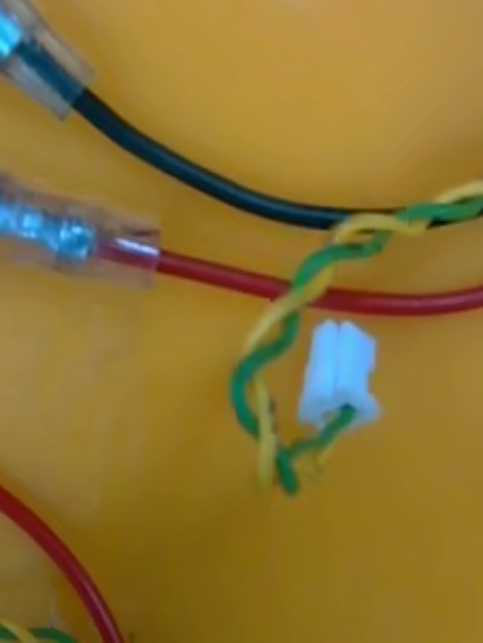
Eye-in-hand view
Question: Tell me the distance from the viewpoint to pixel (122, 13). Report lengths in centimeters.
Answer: 6.8 centimeters

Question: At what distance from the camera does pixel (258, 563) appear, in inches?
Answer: 3.2 inches

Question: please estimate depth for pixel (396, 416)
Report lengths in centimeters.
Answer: 7.8 centimeters

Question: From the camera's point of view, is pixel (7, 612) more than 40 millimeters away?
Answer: yes

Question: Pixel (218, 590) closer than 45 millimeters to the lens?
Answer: no

